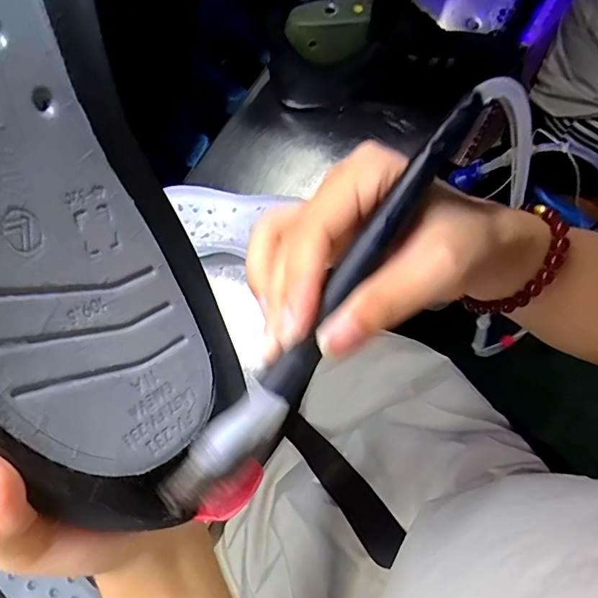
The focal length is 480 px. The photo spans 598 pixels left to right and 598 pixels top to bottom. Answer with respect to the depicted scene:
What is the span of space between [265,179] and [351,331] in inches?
17.94

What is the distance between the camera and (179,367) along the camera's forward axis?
202 millimetres

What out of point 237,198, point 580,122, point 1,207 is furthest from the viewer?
point 580,122

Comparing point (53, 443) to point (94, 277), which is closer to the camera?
point (53, 443)

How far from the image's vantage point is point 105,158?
0.183m

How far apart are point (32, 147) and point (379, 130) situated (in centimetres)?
52.7

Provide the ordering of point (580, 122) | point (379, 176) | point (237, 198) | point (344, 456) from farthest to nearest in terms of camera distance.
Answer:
1. point (580, 122)
2. point (237, 198)
3. point (344, 456)
4. point (379, 176)

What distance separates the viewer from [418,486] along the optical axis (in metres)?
0.362

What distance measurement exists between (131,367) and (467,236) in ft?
0.456

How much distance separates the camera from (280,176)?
0.587 m

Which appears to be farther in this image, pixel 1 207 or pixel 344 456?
pixel 344 456

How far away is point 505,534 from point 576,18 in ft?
2.041

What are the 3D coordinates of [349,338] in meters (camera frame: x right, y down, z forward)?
(0.018, 0.015, 0.168)

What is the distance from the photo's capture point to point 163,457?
0.606 ft

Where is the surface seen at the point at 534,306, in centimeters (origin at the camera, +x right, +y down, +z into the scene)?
(13.1, 0.5, 26.8)

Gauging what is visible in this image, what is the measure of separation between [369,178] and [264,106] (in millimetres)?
501

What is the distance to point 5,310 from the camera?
0.482 feet

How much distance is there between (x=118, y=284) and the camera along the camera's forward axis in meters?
0.186

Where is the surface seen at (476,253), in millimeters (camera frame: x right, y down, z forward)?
(68, -17, 186)

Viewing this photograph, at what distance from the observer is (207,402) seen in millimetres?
207

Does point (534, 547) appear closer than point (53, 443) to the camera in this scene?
No

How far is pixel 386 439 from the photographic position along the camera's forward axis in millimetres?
415
